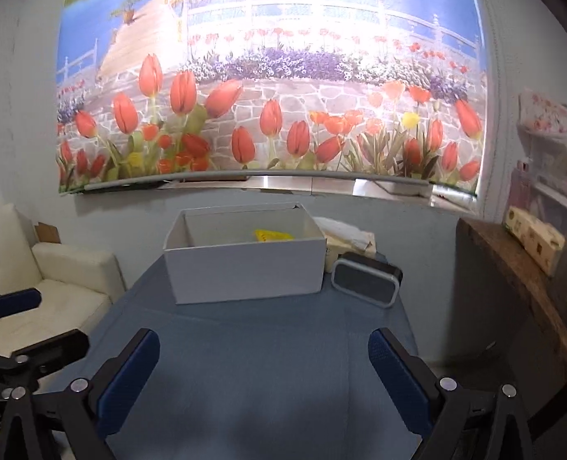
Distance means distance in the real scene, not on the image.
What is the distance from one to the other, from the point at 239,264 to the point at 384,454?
1.213 ft

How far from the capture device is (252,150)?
64.1 cm

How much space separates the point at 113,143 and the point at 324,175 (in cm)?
64.6

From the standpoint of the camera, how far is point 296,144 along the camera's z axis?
63.3 centimetres

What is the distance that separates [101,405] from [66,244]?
1272mm

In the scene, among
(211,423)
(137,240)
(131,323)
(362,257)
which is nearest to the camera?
(211,423)

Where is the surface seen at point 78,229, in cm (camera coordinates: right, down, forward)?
(-88.4, -2.9, 83.8)

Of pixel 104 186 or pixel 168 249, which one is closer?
pixel 168 249

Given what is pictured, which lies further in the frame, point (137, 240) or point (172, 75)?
point (137, 240)

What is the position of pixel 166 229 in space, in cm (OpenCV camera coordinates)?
(-38.7, -0.8, 78.3)

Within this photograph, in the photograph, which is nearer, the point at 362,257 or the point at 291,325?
the point at 291,325

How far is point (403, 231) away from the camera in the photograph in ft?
2.251

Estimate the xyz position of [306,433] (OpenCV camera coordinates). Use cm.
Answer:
(3.4, 24.0, 22.9)

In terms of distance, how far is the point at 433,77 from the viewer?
515 millimetres

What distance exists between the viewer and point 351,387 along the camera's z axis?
29.0cm

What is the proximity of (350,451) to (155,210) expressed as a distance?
32.39 inches

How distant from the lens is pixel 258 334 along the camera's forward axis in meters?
0.382

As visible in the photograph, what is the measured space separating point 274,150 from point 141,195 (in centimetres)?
46.8

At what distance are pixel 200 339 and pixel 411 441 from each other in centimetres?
35.2

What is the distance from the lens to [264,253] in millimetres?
427

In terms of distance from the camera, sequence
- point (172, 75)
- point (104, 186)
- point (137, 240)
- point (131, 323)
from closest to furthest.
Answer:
point (131, 323) → point (172, 75) → point (104, 186) → point (137, 240)

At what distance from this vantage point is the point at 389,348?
89 millimetres

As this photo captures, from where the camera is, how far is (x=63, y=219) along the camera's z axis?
83.4 centimetres
